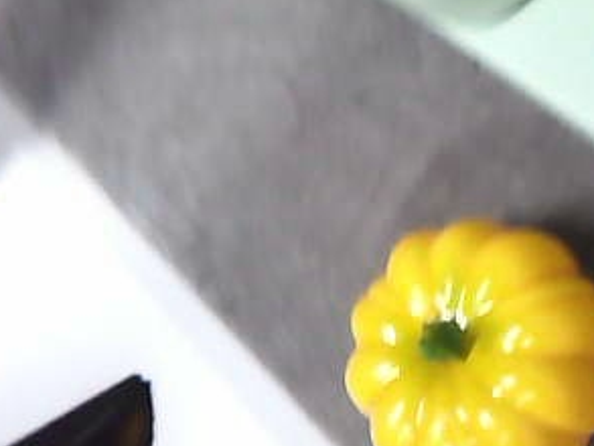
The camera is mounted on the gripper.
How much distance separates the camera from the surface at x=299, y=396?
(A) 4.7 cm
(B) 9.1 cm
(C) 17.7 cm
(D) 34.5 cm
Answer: (D) 34.5 cm
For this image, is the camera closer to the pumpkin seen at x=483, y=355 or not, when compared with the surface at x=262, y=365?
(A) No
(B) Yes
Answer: (B) Yes
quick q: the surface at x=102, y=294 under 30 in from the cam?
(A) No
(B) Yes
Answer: (B) Yes
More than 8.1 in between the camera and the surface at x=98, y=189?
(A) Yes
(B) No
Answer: (A) Yes
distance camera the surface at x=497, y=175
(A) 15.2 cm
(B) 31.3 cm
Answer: (B) 31.3 cm
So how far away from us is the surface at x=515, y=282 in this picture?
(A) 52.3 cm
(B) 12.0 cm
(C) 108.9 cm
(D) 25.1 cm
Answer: (D) 25.1 cm
